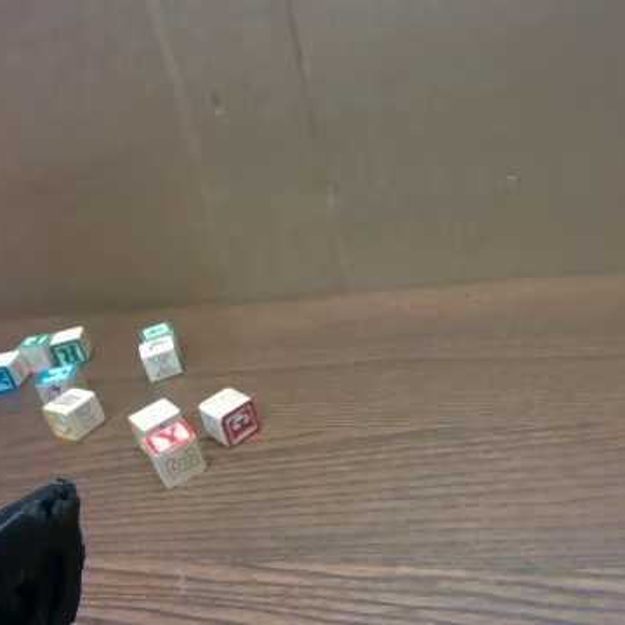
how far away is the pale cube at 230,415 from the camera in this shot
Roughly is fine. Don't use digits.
Forty-one centimetres
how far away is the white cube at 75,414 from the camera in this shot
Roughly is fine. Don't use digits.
Forty-six centimetres
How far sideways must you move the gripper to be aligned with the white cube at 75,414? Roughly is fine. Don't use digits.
Left twenty-five centimetres
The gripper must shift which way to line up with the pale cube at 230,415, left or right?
Left
